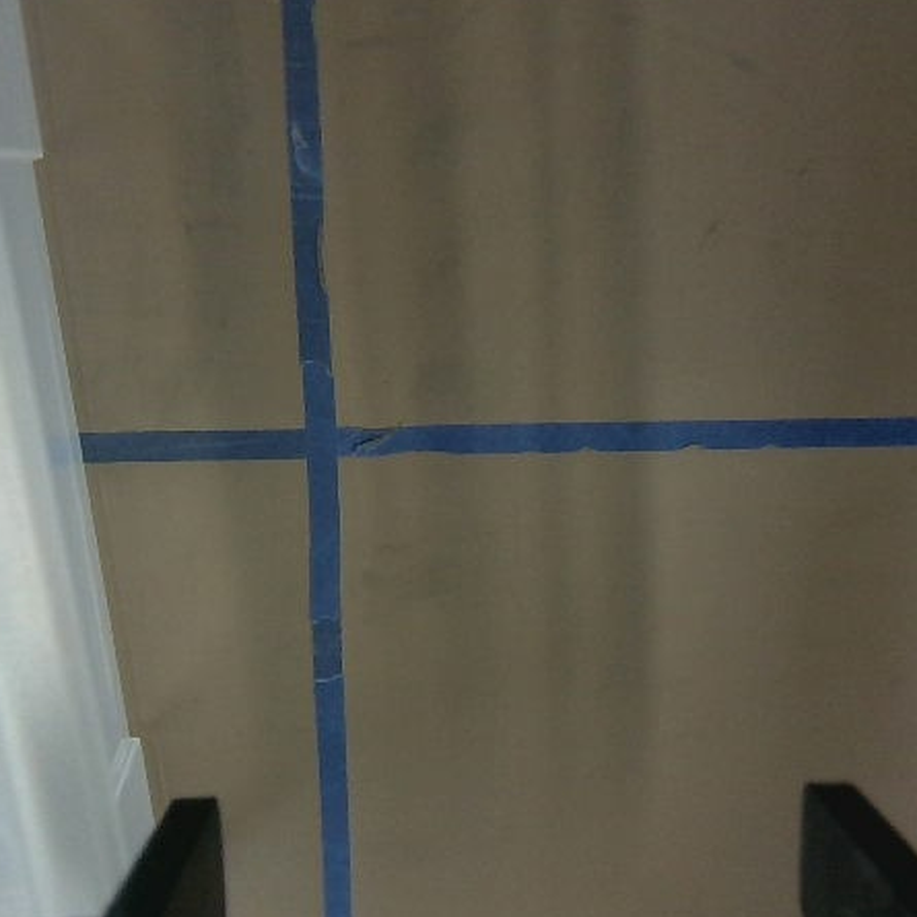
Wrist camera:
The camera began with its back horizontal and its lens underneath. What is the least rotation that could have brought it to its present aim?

16°

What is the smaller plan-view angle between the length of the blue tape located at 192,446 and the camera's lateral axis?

1°

